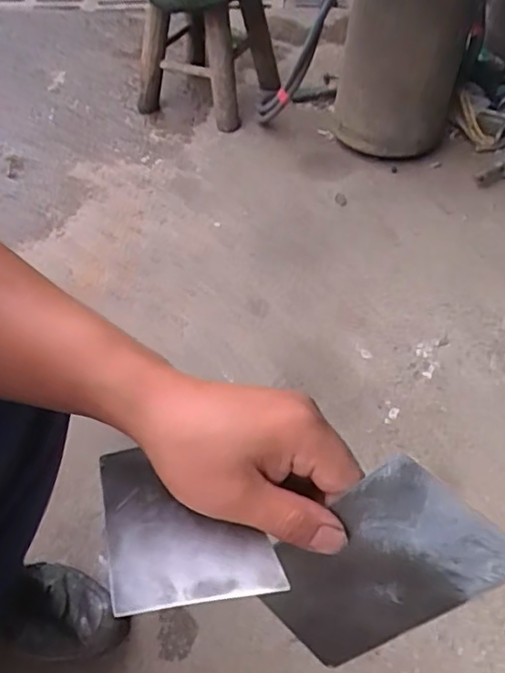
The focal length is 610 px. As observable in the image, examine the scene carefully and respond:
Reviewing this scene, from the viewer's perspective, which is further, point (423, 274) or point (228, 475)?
point (423, 274)

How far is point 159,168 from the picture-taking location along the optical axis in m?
1.26

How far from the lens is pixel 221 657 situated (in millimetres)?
637

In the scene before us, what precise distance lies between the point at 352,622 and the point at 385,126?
1.07 meters

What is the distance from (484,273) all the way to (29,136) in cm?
96.3

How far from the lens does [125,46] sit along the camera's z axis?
1.61 metres

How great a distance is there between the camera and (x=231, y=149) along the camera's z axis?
1.30 meters

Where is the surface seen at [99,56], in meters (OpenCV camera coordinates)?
(-0.383, -0.698, 1.561)

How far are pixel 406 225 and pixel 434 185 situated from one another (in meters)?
0.16

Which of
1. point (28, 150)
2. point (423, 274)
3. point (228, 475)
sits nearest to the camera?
point (228, 475)

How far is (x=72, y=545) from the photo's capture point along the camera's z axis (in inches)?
28.48

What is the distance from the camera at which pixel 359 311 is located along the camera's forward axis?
0.99 metres

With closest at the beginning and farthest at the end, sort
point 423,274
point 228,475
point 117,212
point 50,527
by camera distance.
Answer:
point 228,475 < point 50,527 < point 423,274 < point 117,212

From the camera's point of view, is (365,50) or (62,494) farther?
(365,50)

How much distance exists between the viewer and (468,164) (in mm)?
1240

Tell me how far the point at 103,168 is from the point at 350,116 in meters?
0.50

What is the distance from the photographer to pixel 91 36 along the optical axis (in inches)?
65.63

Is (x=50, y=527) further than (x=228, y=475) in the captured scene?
Yes

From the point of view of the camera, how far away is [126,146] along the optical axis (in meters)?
1.33

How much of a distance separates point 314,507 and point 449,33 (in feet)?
3.51

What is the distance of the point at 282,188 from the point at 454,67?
0.39m

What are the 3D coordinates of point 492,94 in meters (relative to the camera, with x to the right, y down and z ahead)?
(0.475, -0.477, 1.264)

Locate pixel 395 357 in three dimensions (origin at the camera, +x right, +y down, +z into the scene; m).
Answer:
(0.212, 0.033, 0.920)
